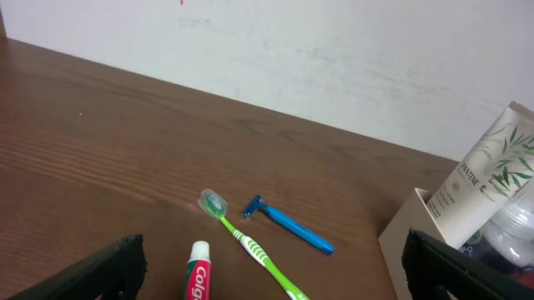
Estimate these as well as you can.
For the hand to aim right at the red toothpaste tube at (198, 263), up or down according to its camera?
down
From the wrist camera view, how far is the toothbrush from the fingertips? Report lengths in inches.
9.1 in
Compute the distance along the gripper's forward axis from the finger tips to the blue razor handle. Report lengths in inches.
6.8 in
